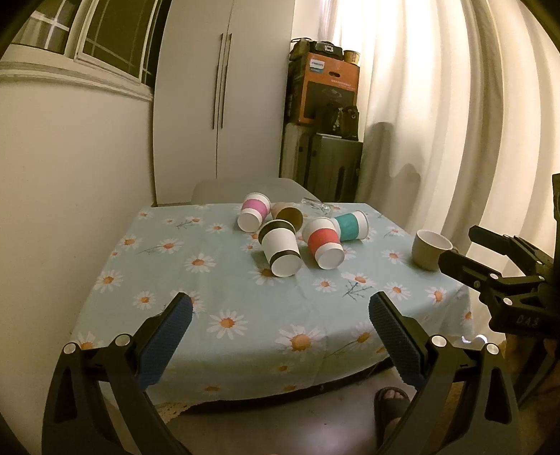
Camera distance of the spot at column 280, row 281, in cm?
about 37.2 cm

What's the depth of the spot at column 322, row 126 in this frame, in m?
about 1.284 m

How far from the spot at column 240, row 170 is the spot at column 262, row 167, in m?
about 0.177 m

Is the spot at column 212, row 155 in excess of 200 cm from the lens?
no

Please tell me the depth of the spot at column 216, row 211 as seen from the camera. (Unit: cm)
about 61.7 cm

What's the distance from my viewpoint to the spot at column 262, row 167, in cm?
about 171.1 cm

